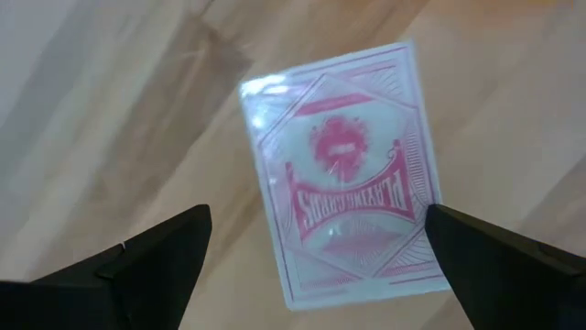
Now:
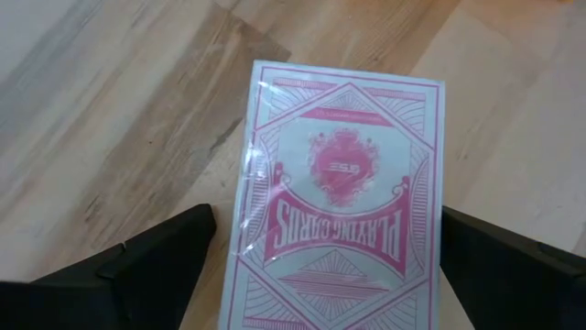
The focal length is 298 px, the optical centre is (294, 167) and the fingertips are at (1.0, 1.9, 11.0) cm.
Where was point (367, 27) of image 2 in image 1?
[334, 26]
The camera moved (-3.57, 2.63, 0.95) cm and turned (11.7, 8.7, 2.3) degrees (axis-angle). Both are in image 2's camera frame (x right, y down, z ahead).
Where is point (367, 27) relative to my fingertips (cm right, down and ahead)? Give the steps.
Match in image 1: (334, 26)
Lens distortion: small
With the camera's turn undone = (334, 26) rotated by (-11.7, -8.7, -2.3) degrees = (283, 95)
Parallax in x = 283 − 367 = -84 px
Pixels from centre = 283 − 294 = -11 px
Depth = (focal length × move right − pixels from centre × move ahead) / parallax = (298 × (-3.57) − (-11) × 0.95) / (-84) = (-1063.86 − (-10.45)) / (-84) = -1053.41 / (-84) = 12.5 cm
Right of the camera = (x − centre x) × depth / focal length = (367 − 294) × 12.5 / 298 = 3.1 cm
Down from the camera = (y − centre y) × depth / focal length = (27 − 167) × 12.5 / 298 = -5.9 cm
From the fingertips = (right, down, depth) − fingertips = (3.1, -5.9, 12.5) − (1.0, 1.9, 11.0) = (2.1, -7.8, 1.5) cm
Would closing now pinch that exact spot? no
